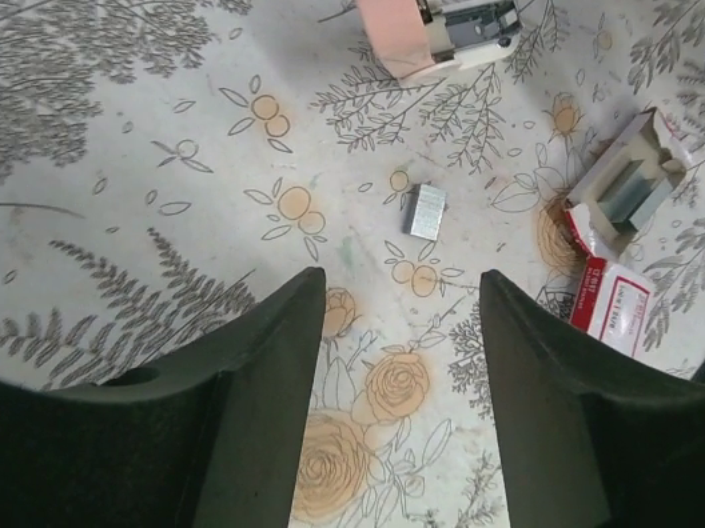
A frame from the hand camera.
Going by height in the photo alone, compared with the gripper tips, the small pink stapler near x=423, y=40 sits higher.
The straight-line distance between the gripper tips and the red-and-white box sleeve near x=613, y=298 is 122 mm.
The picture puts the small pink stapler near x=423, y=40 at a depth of 147 mm.
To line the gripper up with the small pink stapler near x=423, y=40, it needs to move 7 mm right.
